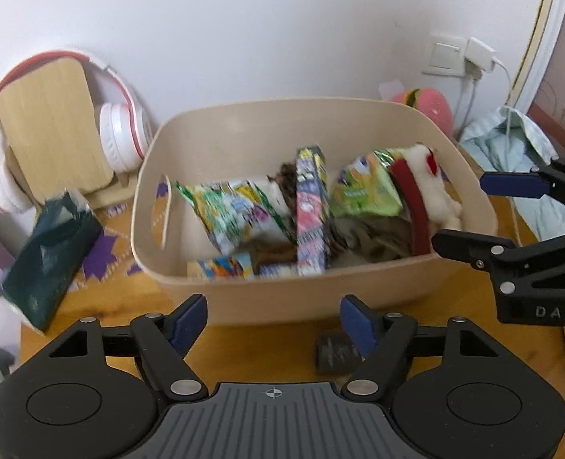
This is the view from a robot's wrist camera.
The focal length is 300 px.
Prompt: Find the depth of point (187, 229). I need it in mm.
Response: 314mm

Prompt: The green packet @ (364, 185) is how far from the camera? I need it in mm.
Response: 307mm

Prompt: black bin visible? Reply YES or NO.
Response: NO

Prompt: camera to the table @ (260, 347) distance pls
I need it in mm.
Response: 282mm

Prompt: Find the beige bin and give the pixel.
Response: (472, 191)

